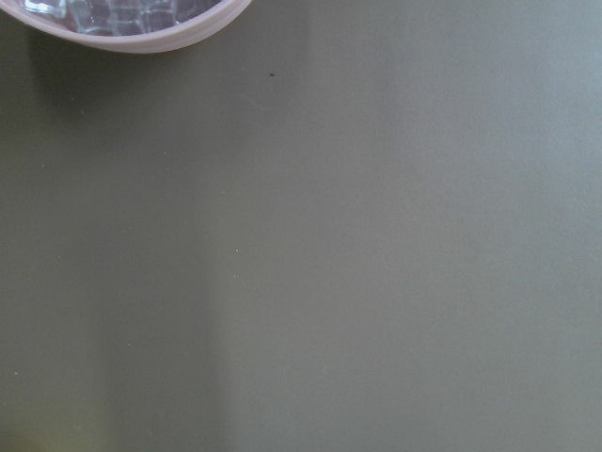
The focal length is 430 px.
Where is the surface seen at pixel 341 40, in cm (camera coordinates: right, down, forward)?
(3.0, -13.7, 32.5)

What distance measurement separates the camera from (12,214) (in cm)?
32.3

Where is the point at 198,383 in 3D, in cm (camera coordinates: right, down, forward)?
(-8.0, 12.2, 33.4)

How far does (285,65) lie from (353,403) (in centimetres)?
26.4

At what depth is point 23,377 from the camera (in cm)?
32.9

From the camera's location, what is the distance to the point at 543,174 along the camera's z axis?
1.098 ft

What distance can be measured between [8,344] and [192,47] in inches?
10.32

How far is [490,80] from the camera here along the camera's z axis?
33.0 cm

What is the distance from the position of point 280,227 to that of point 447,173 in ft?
0.438

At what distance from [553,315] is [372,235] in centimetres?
15.7

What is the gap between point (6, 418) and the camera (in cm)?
33.1

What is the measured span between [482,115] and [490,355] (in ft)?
0.611

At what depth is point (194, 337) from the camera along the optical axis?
332mm

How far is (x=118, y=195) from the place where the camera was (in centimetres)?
32.5

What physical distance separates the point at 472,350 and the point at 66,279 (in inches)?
12.45

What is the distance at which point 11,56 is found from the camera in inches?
12.48

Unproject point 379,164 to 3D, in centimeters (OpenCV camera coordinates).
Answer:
(5.9, -4.6, 33.0)

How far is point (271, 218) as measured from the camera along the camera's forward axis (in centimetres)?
33.0
